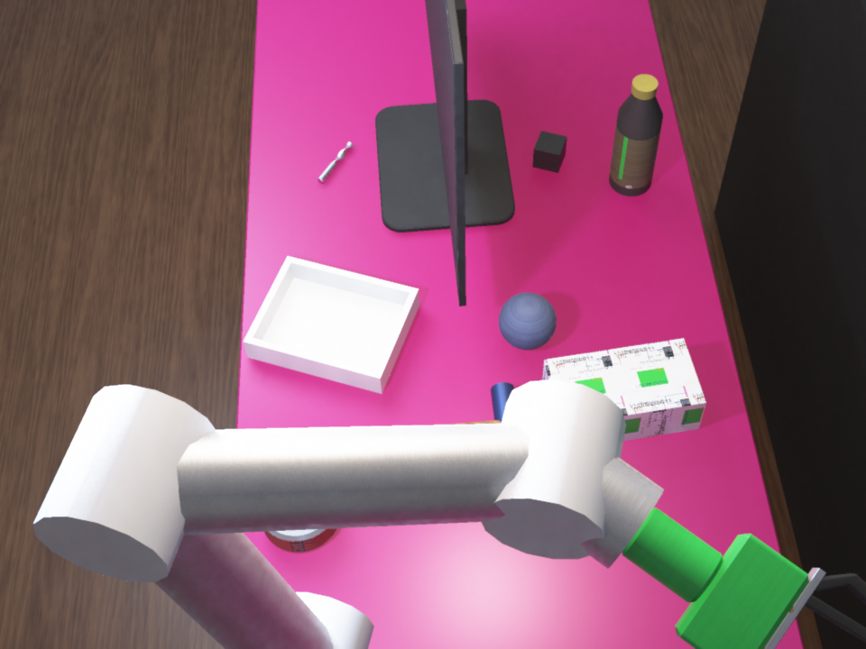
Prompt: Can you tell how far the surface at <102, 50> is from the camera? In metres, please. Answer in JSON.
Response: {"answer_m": 2.74}

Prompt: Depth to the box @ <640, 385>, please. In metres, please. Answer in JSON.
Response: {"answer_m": 1.30}

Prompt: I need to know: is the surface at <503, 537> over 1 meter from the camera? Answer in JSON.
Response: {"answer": false}

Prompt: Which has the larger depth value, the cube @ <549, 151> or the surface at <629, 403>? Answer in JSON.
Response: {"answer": "cube @ <549, 151>"}

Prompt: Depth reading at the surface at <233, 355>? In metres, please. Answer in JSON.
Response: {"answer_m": 2.24}

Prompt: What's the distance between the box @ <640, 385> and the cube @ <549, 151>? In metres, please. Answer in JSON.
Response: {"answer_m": 0.38}

